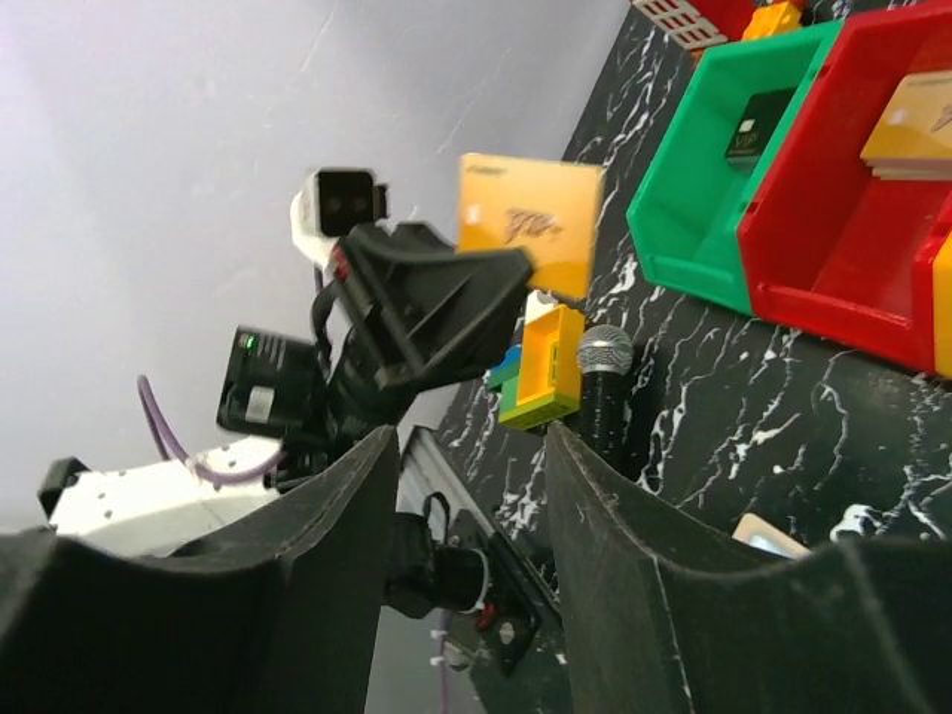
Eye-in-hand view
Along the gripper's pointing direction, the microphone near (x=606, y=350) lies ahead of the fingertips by 25cm.
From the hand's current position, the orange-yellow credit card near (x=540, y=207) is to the right.
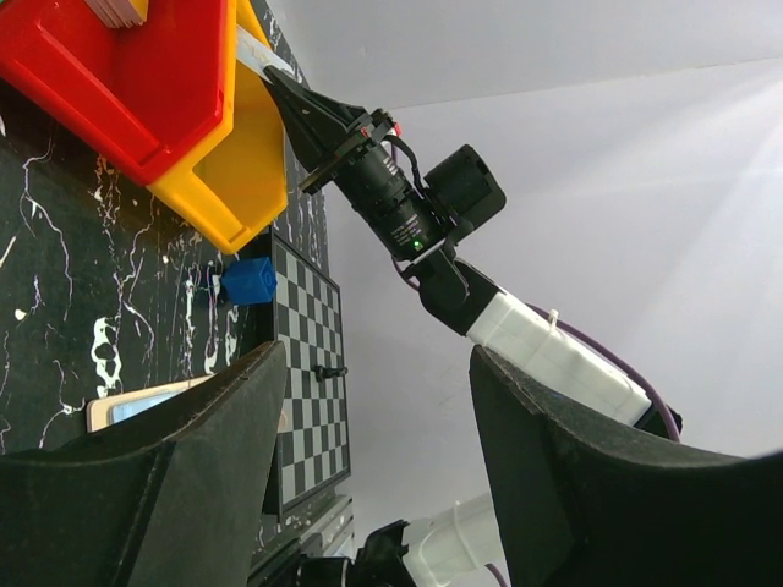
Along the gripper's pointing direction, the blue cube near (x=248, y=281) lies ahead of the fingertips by 22cm.
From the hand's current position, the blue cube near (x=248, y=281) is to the left.
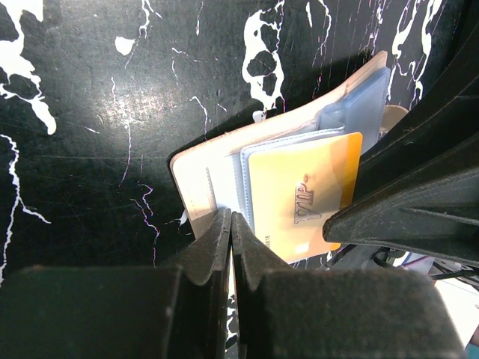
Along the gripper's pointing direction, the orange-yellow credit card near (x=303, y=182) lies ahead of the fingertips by 1cm.
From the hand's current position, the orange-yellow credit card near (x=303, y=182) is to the right.
